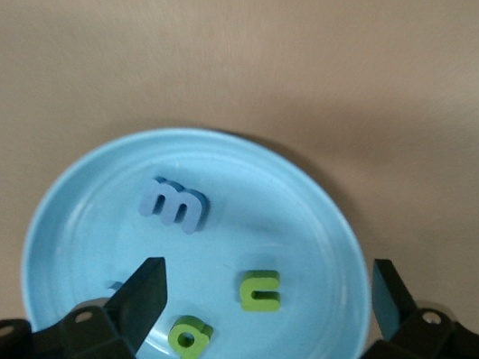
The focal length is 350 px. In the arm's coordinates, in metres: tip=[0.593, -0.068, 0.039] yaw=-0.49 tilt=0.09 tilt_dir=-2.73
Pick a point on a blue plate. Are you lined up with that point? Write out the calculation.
Blue plate: pixel (271, 197)
Going straight down, the gripper lands at: (278, 237)
Gap right in the picture ≈ -0.002 m
Gap up in the picture ≈ 0.026 m
Picture right, in the arm's axes = (cos(yaw), sin(yaw)) = (cos(-0.49), sin(-0.49)) = (0.882, -0.471)
Picture up, in the arm's axes = (-sin(yaw), cos(yaw)) = (0.471, 0.882)
Move = gap right * picture right + gap up * picture up = -0.002 * (0.882, -0.471) + 0.026 * (0.471, 0.882) = (0.010, 0.024) m
Target = tip + move = (0.593, -0.068) + (0.010, 0.024) = (0.603, -0.044) m
Length of the move = sqrt(0.010^2 + 0.024^2) = 0.026 m
Lined up (within 0.02 m)? 0.026 >= 0.02, so no
